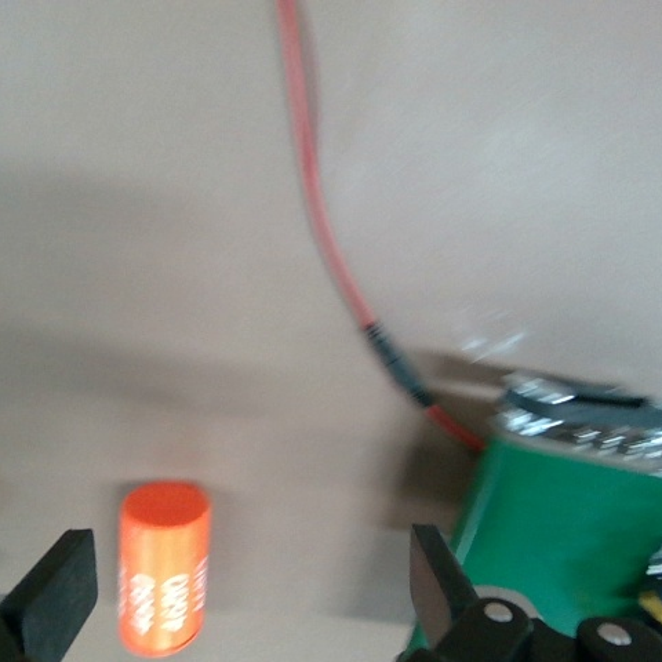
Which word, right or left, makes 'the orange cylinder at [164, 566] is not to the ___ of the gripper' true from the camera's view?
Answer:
Right
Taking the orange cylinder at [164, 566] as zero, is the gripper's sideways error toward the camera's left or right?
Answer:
Right
